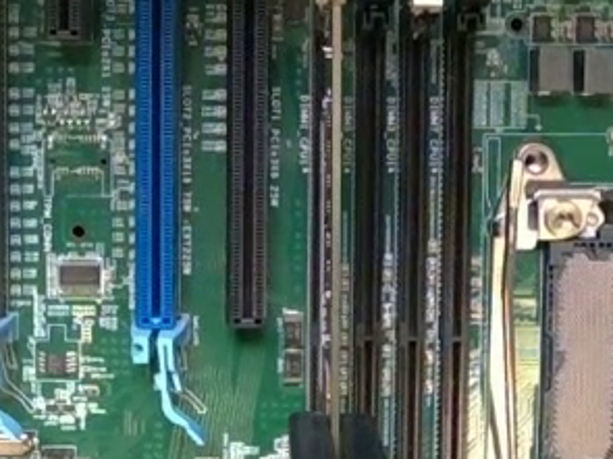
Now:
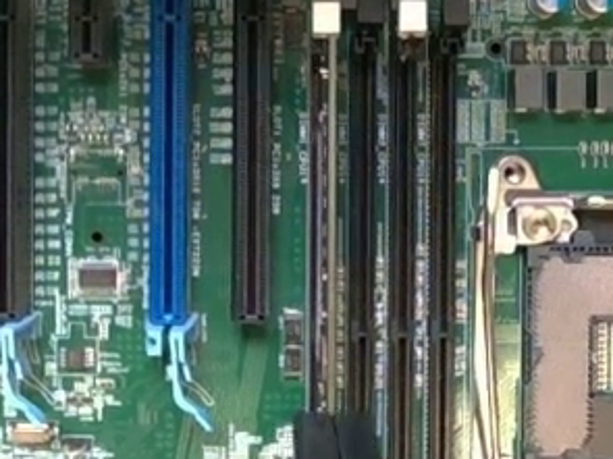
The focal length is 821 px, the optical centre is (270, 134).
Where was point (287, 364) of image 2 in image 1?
[286, 369]
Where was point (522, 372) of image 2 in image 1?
[542, 378]
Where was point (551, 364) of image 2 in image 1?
[574, 369]
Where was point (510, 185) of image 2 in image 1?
[531, 176]
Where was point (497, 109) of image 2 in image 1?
[518, 91]
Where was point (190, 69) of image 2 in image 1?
[179, 47]
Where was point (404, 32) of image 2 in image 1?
[417, 6]
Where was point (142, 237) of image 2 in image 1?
[127, 232]
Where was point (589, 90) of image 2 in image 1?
out of view
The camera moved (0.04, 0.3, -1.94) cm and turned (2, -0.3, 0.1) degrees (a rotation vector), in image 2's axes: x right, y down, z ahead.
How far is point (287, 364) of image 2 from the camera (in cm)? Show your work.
Same point in image 1: (286, 369)
Lens distortion: small
Corrected for the turn = (286, 369) rotated by (-2, 0.3, -0.1) degrees = (291, 400)
Parallax in y = 400 - 364 = 36 px
Pixels from centre = 400 - 134 = 266 px
Depth = (focal length · move down - pixels from centre · move ahead) / parallax = (821 · 0.3 - 266 · (-1.94)) / 36 = (246.3 - (-516.04)) / 36 = 762.34 / 36 = 21.2 cm
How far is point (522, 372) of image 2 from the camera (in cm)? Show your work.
Same point in image 1: (542, 378)
Lens distortion: small
Corrected for the turn = (542, 378) rotated by (-2, 0.3, -0.1) degrees = (550, 410)
Parallax in y = 410 - 372 = 38 px
Pixels from centre = 410 - 134 = 276 px
Depth = (focal length · move down - pixels from centre · move ahead) / parallax = (821 · 0.3 - 276 · (-1.94)) / 38 = (246.3 - (-535.44)) / 38 = 781.74 / 38 = 20.6 cm
